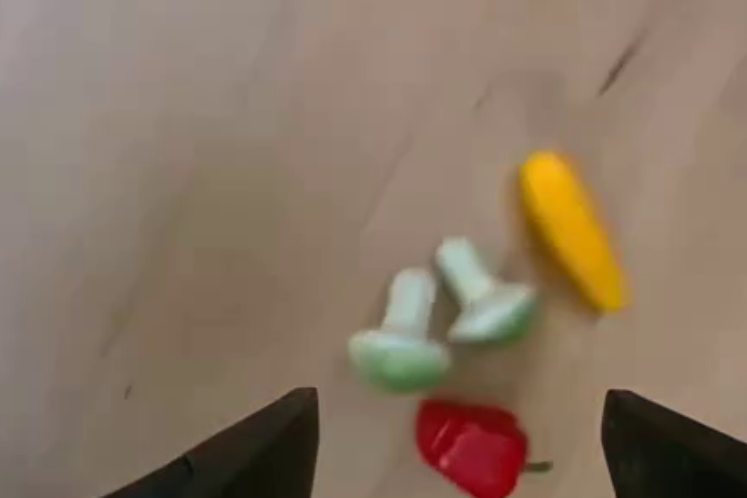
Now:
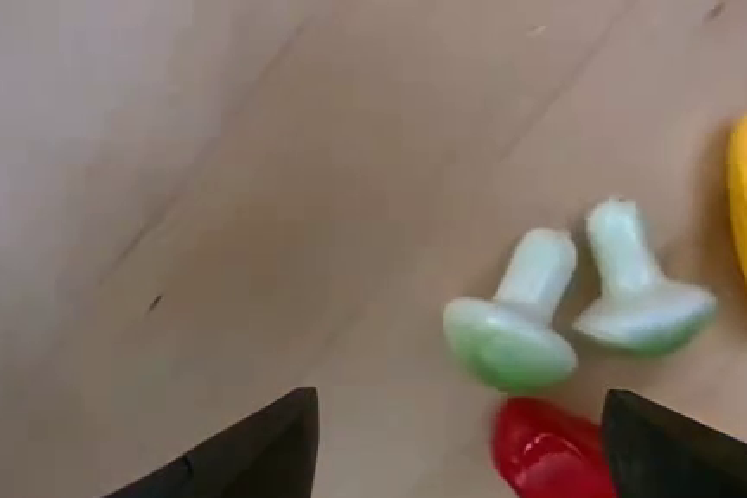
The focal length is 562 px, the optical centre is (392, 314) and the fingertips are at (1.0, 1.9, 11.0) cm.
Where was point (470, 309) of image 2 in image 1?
[367, 338]
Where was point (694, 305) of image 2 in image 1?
[523, 296]
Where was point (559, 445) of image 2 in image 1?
[462, 426]
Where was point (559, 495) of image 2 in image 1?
[474, 467]
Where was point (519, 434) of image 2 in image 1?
[434, 428]
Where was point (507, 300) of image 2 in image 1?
[392, 326]
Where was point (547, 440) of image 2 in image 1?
[454, 427]
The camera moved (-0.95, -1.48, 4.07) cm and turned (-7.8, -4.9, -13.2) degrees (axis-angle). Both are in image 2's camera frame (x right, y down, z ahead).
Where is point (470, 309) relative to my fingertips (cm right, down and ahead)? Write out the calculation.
In image 1: (367, 338)
Lens distortion: small
With the camera's turn undone = (367, 338) rotated by (7.8, 4.9, 13.2) degrees = (419, 261)
Parallax in x = 419 - 470 = -51 px
Pixels from centre = 419 - 392 = 27 px
Depth = (focal length * move right - pixels from centre * move ahead) / parallax = (562 * (-0.95) - 27 * 4.07) / (-51) = (-533.9 - 109.89) / (-51) = -643.79 / (-51) = 12.6 cm
Right of the camera = (x - centre x) * depth / focal length = (470 - 392) * 12.6 / 562 = 1.7 cm
Down from the camera = (y - centre y) * depth / focal length = (309 - 314) * 12.6 / 562 = -0.1 cm
Offset = (right, down, depth) - fingertips = (1.7, -0.1, 12.6) - (1.0, 1.9, 11.0) = (0.7, -2.0, 1.6) cm
Is that point where the fingertips would close? no
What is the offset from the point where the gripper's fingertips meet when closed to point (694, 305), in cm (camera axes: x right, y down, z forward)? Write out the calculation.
In image 1: (523, 296)
Lens distortion: small
With the camera's turn undone = (523, 296) rotated by (7.8, 4.9, 13.2) degrees = (586, 255)
Parallax in x = 586 - 694 = -108 px
Pixels from centre = 586 - 392 = 194 px
Depth = (focal length * move right - pixels from centre * move ahead) / parallax = (562 * (-0.95) - 194 * 4.07) / (-108) = (-533.9 - 789.58) / (-108) = -1323.48 / (-108) = 12.3 cm
Right of the camera = (x - centre x) * depth / focal length = (694 - 392) * 12.3 / 562 = 6.6 cm
Down from the camera = (y - centre y) * depth / focal length = (305 - 314) * 12.3 / 562 = -0.2 cm
Offset = (right, down, depth) - fingertips = (6.6, -0.2, 12.3) - (1.0, 1.9, 11.0) = (5.6, -2.1, 1.3) cm
Is that point where the fingertips would close? no
